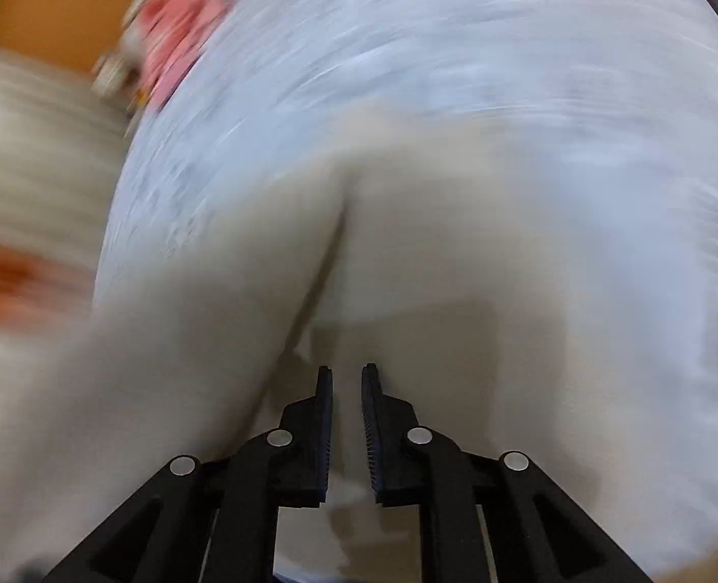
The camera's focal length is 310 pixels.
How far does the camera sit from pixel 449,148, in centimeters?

16.4

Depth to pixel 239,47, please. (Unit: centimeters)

45.0

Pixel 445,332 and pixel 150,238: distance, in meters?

0.484

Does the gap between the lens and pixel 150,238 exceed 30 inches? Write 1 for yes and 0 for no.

0

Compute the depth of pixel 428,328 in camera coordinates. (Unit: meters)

0.151

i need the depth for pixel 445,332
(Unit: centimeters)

14.6

